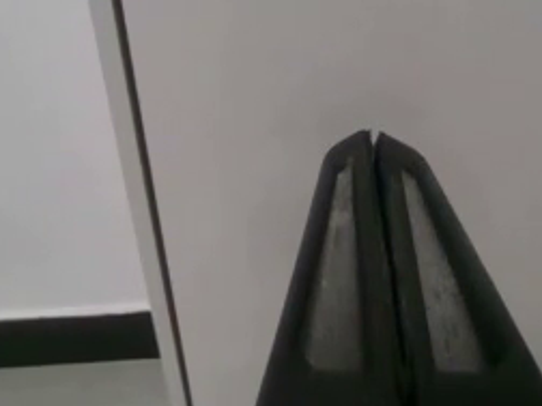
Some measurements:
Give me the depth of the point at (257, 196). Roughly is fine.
34 centimeters
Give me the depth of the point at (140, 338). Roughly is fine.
81 centimeters
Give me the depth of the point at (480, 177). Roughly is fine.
35 centimeters
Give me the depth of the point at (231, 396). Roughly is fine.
44 centimeters
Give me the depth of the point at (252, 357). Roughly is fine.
42 centimeters
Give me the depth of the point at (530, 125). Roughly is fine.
33 centimeters
